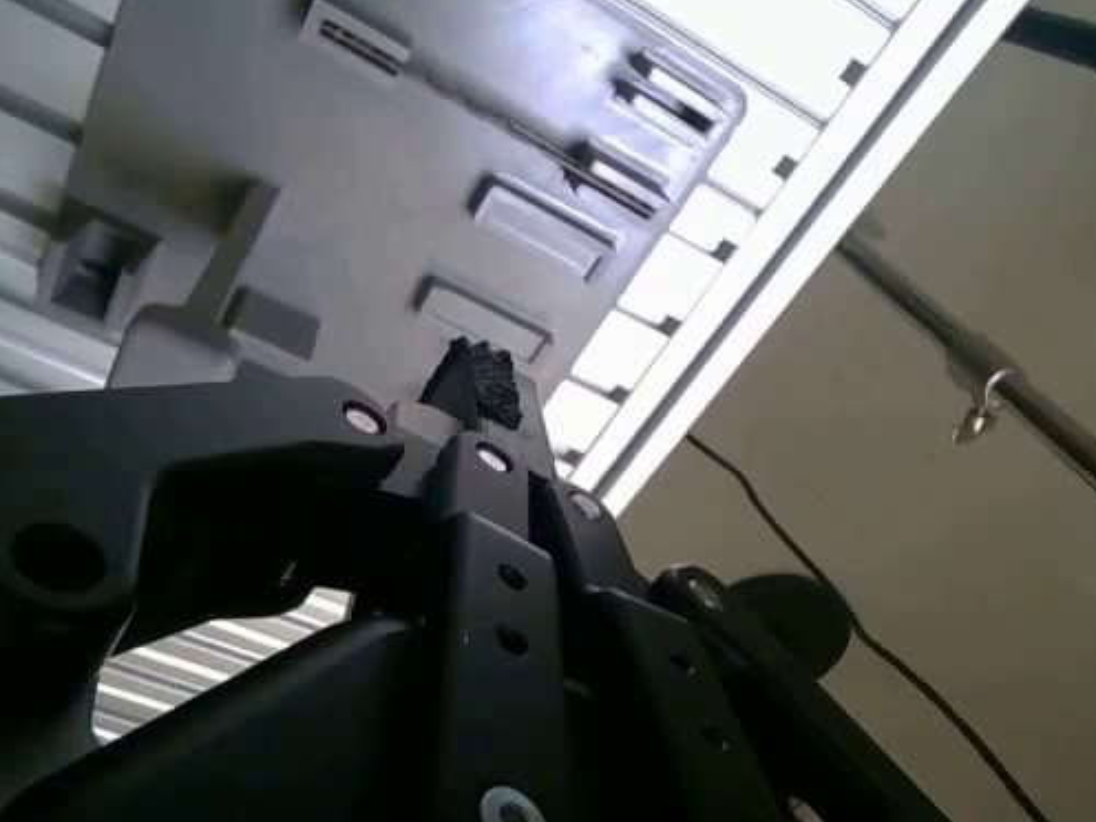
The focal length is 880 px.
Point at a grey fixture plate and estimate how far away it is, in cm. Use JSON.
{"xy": [480, 135], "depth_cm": 32.9}
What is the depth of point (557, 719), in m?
0.076
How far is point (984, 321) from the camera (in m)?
1.284
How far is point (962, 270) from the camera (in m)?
1.234
